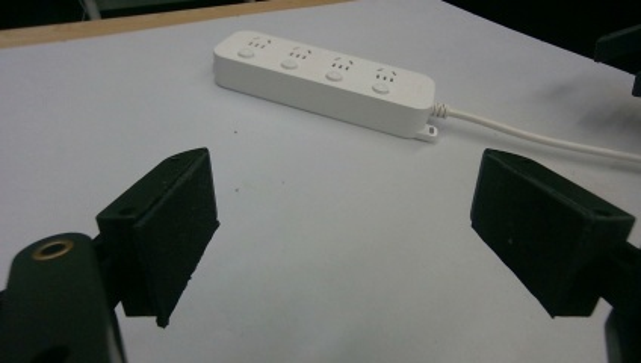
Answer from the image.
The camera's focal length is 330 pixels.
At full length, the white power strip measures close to 19.5 centimeters.
